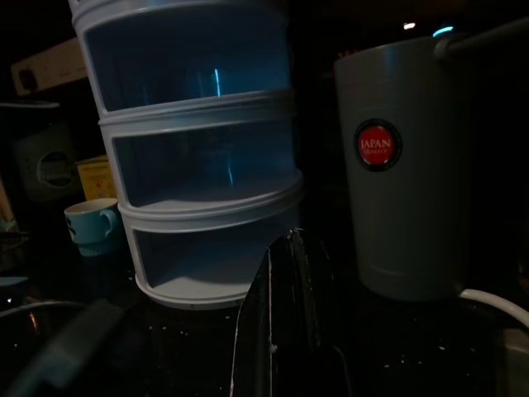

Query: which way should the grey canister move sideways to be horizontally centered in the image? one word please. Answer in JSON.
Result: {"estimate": "left"}
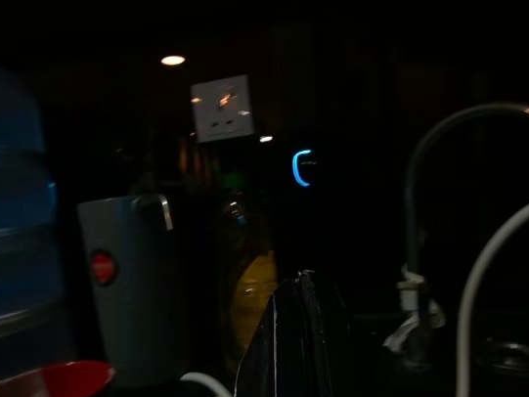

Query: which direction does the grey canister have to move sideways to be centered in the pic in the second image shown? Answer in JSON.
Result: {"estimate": "right"}
